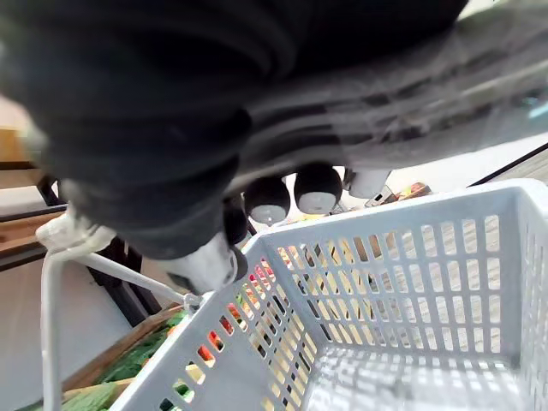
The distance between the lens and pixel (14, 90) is 4.8 centimetres.
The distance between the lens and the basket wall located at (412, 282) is 24.9 centimetres.
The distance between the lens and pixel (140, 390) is 18.0 centimetres.
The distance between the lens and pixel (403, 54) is 6.2 centimetres.
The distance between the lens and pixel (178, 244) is 7.8 centimetres.
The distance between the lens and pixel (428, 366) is 28.8 centimetres.
